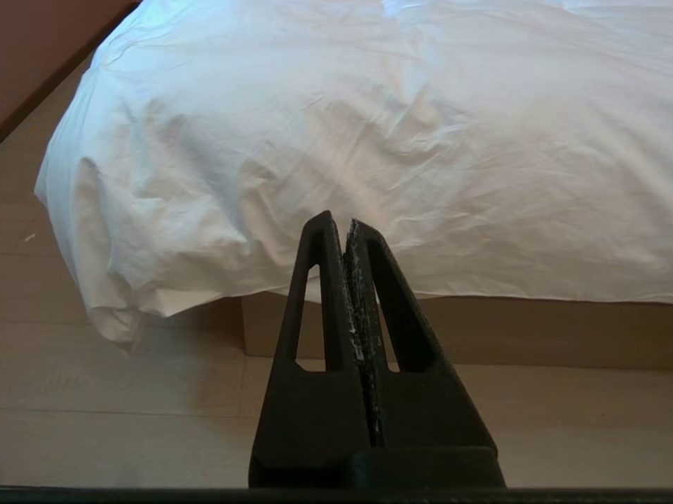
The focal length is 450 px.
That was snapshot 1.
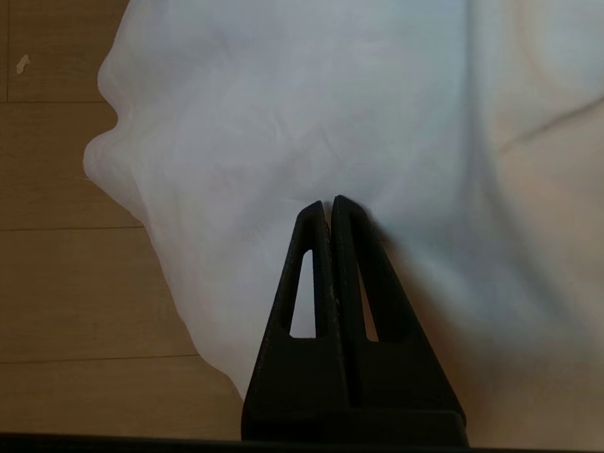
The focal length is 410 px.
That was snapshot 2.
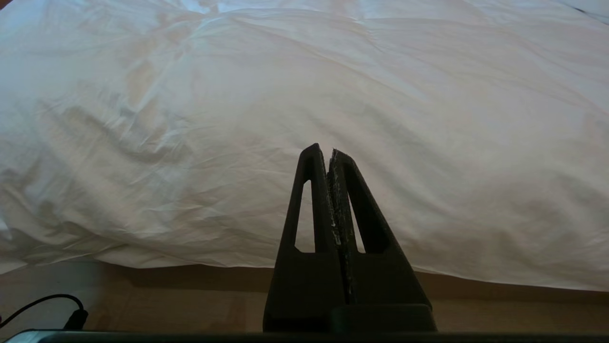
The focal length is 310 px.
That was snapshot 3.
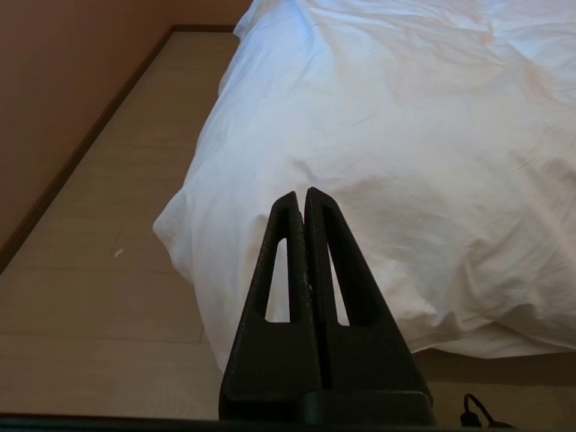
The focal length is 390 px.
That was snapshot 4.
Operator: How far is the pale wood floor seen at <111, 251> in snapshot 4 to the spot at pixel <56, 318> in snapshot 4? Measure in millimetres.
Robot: 221
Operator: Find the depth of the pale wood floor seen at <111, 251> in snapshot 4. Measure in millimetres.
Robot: 1027
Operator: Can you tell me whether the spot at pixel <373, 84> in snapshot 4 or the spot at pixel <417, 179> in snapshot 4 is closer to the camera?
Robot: spot at pixel <417, 179> in snapshot 4
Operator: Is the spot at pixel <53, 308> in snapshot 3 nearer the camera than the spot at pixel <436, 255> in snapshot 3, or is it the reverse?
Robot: spot at pixel <436, 255> in snapshot 3
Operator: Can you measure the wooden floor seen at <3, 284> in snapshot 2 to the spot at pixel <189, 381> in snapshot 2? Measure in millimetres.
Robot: 302
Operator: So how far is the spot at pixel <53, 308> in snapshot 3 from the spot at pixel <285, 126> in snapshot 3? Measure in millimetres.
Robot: 787
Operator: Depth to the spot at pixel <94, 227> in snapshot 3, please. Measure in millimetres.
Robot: 406
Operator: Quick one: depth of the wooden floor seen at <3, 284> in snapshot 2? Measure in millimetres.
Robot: 574
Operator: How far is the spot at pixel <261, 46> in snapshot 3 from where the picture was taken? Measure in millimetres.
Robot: 458
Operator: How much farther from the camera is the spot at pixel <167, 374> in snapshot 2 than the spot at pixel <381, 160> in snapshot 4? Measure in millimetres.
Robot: 190
